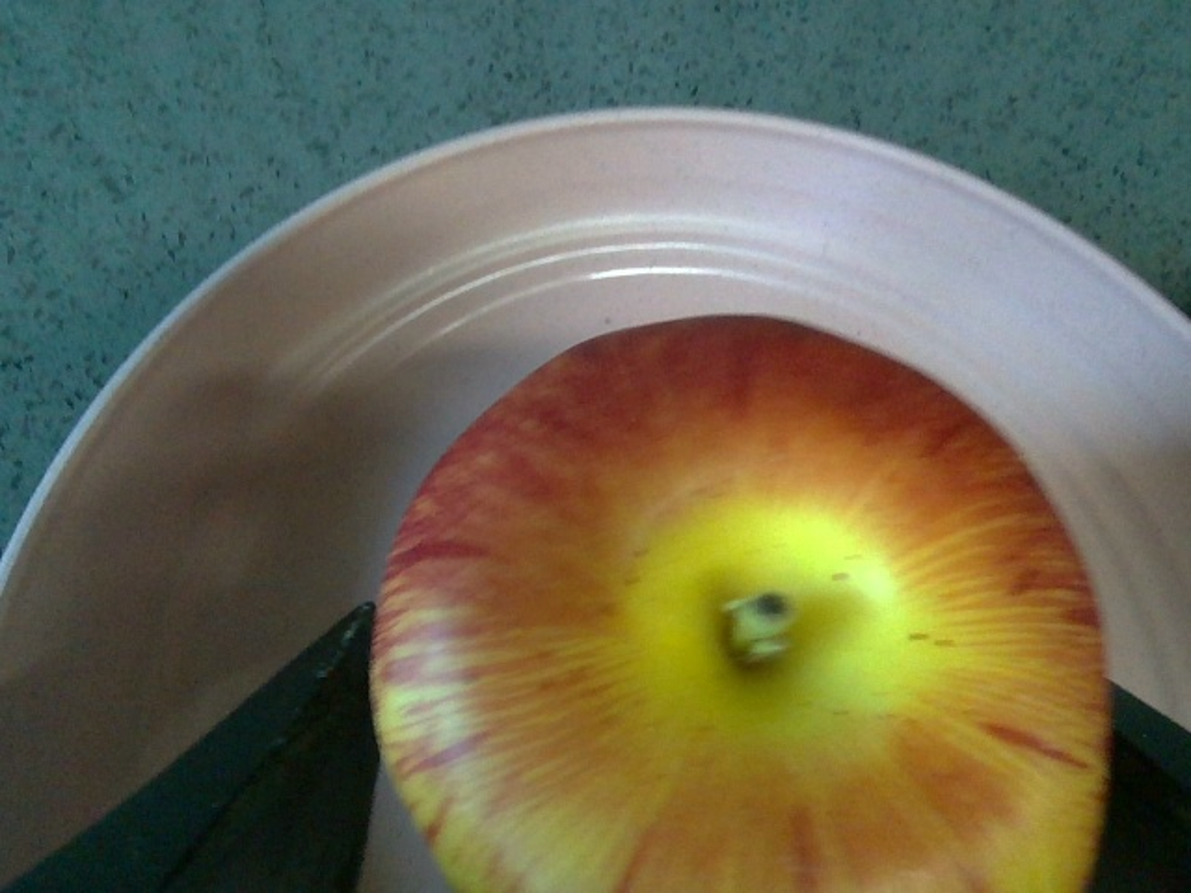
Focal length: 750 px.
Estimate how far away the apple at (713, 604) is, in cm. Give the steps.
Real span: about 6.3 cm
Edge pixels: (380, 604), (1095, 604)
Span in pixels = 1095 - 380 = 715 px
Distance = focal length * real span / span in pixels = 750 * 6.3 / 715 = 6.6 cm
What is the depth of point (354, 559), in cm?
12.4
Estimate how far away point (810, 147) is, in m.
0.14
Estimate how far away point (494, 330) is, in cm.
13.8
